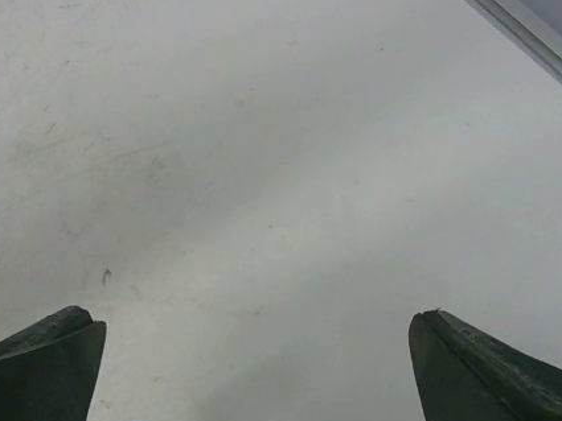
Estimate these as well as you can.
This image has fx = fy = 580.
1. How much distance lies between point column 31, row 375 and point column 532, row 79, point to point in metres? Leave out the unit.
0.252
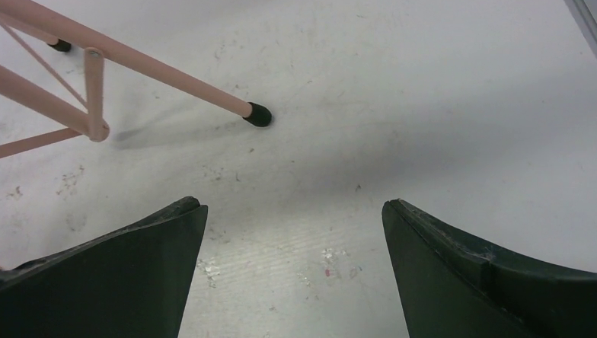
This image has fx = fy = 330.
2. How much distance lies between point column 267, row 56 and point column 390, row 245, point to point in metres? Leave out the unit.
0.262
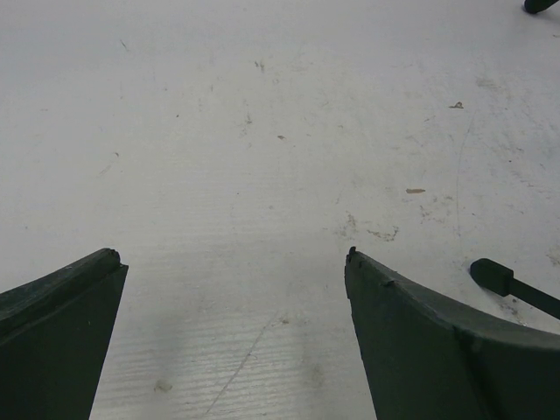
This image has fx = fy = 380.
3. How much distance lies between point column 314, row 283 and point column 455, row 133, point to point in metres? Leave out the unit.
0.160
